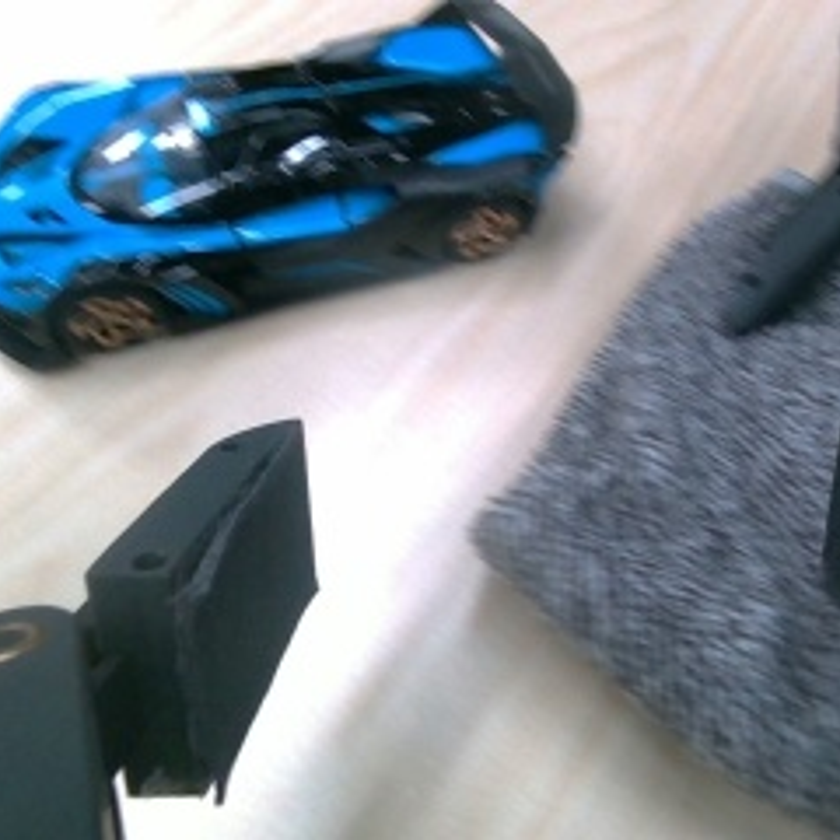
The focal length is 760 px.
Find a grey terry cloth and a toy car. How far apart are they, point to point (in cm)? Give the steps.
Grey terry cloth: pixel (656, 523), depth: about 14.2 cm
Toy car: pixel (176, 201), depth: about 16.8 cm
Difference in the image plane: about 12.2 cm
Depth difference = 16.8 - 14.2 = 2.6 cm
Straight-line distance = sqrt(difference in the image plane^2 + depth difference^2) = sqrt(12.2^2 + 2.6^2) = 12.5 cm
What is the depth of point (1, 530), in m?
0.154
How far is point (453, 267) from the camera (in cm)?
20.0
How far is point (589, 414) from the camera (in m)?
0.165
